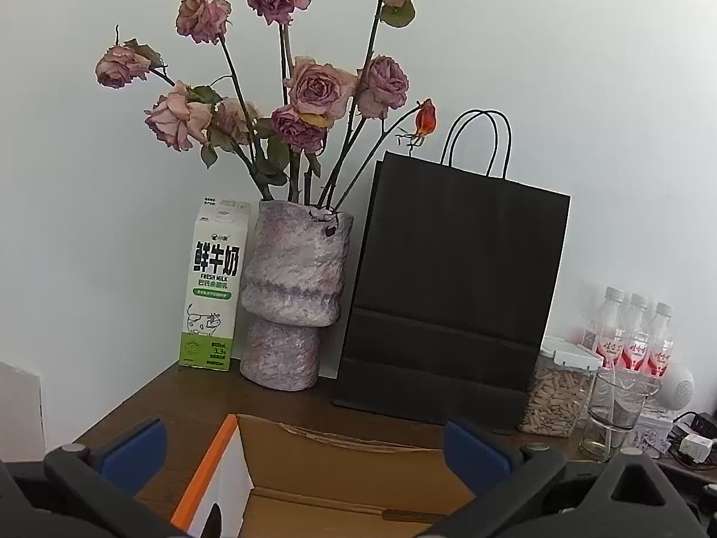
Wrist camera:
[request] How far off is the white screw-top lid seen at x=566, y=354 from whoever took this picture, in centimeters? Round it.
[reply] 51 cm.
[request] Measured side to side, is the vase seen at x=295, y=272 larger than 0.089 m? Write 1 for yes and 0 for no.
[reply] 1
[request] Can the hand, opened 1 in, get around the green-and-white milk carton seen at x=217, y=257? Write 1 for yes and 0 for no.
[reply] 0
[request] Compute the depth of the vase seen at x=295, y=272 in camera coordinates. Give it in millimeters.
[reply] 526 mm.
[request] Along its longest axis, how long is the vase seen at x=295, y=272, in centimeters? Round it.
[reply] 24 cm.
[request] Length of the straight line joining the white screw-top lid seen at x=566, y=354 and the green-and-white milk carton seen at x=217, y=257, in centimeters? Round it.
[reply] 49 cm.
